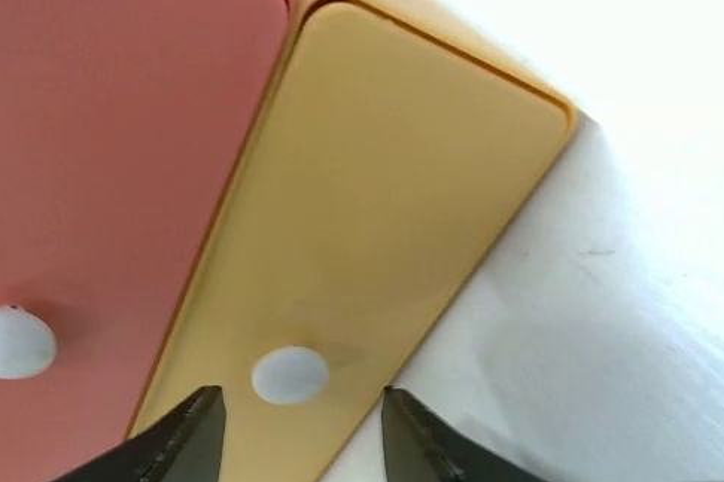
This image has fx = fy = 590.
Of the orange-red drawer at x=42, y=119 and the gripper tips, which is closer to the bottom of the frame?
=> the gripper tips
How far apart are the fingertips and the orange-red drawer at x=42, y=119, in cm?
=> approx 8.5cm
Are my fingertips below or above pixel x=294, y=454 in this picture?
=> above
